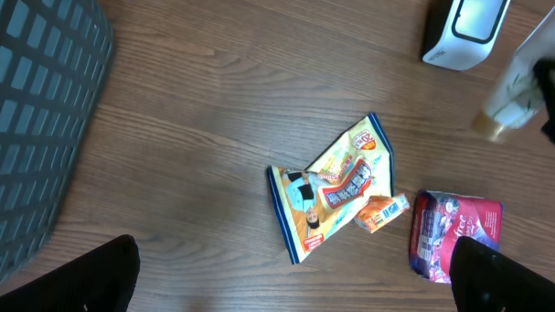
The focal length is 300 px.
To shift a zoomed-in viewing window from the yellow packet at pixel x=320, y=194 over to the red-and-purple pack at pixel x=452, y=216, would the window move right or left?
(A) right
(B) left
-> A
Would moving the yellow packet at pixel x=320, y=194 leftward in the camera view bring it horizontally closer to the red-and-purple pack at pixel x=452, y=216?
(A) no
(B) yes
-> A
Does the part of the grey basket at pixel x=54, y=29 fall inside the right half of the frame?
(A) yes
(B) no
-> B
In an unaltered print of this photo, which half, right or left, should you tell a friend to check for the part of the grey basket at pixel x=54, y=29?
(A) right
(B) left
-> B
